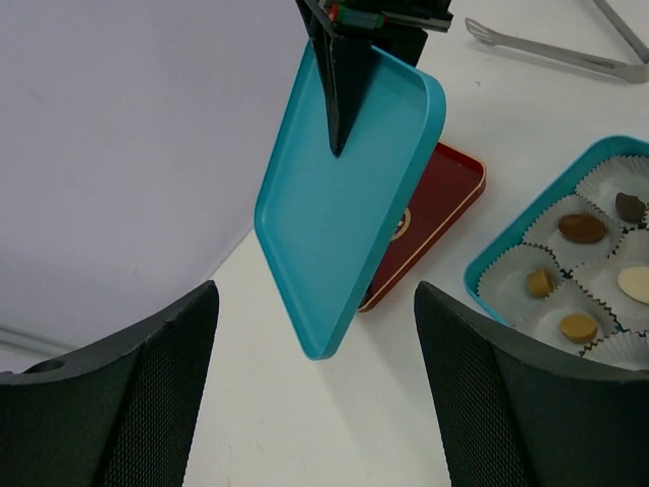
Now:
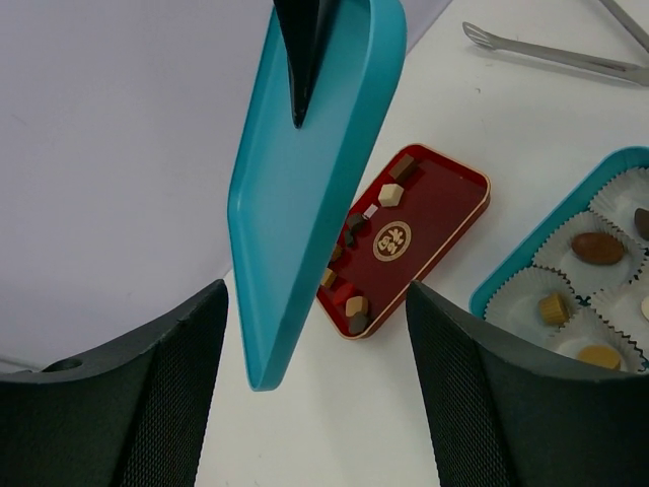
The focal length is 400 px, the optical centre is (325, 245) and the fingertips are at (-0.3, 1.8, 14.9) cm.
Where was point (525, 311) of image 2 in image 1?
[514, 285]
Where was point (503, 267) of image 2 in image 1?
[495, 244]
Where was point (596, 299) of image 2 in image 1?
[578, 272]
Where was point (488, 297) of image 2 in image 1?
[481, 272]
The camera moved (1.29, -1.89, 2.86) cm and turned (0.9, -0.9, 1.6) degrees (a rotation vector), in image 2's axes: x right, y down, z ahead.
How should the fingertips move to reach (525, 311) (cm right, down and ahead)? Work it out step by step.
Same point in image 1: (514, 285)
Lens distortion: small
Without the rotation = (514, 285) rotated by (-0.9, 0.9, -1.6) degrees = (523, 286)
Disparity in y = 286 − 311 = -25 px
Pixels from centre = 286 − 245 = 41 px
Depth = (focal length × move down − pixels from centre × move ahead) / disparity = (400 × (-1.89) − 41 × 2.86) / (-25) = (-756 − 117.26) / (-25) = -873.26 / (-25) = 34.9 cm
Right of the camera ≈ 17.7 cm
Down from the camera ≈ 5.8 cm
Offset = (right, down, depth) − fingertips = (17.7, 5.8, 34.9) − (-0.3, 1.8, 14.9) = (18.0, 4.0, 20.0) cm
Between the fingers? no
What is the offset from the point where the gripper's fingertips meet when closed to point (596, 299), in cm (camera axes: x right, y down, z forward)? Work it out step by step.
Same point in image 1: (578, 272)
Lens distortion: small
Without the rotation = (578, 272) rotated by (-0.9, 0.9, -1.6) degrees = (588, 271)
Disparity in y = 271 − 299 = -28 px
Pixels from centre = 271 − 245 = 26 px
Depth = (focal length × move down − pixels from centre × move ahead) / disparity = (400 × (-1.89) − 26 × 2.86) / (-28) = (-756 − 74.36) / (-28) = -830.36 / (-28) = 29.7 cm
Right of the camera ≈ 20.5 cm
Down from the camera ≈ 4.1 cm
Offset = (right, down, depth) − fingertips = (20.5, 4.1, 29.7) − (-0.3, 1.8, 14.9) = (20.8, 2.3, 14.8) cm
Between the fingers? no
